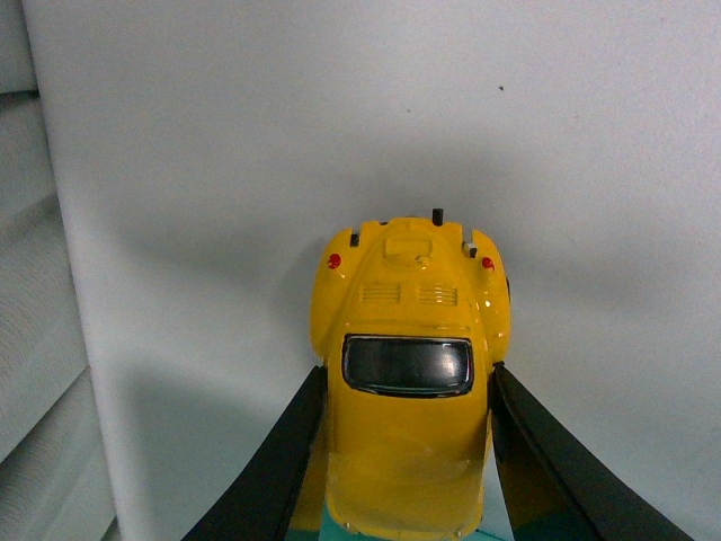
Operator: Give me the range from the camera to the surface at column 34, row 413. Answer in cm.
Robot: 15.6 centimetres.
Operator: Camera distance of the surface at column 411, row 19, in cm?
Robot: 9.7 centimetres.
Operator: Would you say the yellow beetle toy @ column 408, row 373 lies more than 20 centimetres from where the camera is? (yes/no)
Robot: No.
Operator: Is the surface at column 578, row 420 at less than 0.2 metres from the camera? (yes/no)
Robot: Yes.
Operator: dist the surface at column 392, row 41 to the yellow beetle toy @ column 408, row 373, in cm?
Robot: 7.2 centimetres.
